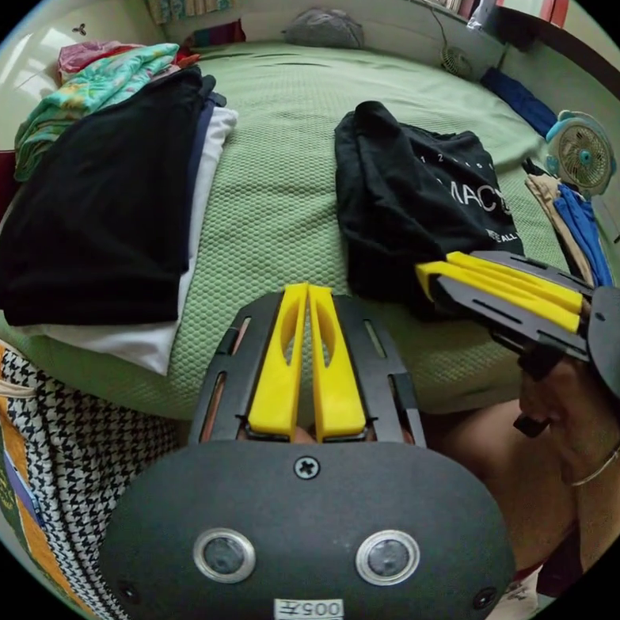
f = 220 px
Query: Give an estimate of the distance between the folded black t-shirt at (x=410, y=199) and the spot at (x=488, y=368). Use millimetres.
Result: 225 millimetres.
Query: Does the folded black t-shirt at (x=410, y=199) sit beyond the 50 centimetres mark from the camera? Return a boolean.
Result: False
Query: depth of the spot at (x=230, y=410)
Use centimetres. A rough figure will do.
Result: 7 centimetres.
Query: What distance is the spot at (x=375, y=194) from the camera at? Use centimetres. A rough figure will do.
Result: 22 centimetres.
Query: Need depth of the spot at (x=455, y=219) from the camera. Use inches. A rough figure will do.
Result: 9 inches.
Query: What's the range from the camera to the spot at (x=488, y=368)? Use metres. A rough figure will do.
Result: 0.21 metres.
